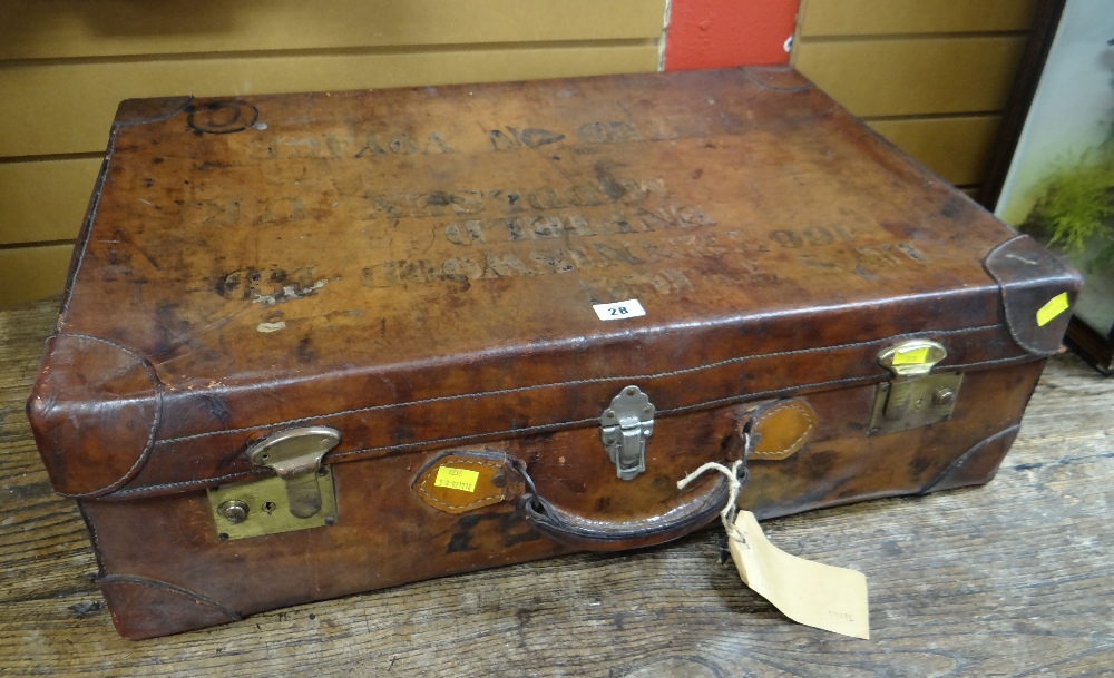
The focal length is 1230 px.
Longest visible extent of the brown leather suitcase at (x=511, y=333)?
62.8 cm.
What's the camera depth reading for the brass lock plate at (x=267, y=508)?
68.9 cm.
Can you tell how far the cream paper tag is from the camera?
75.6 cm.
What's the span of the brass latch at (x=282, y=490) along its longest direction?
8.7 cm.
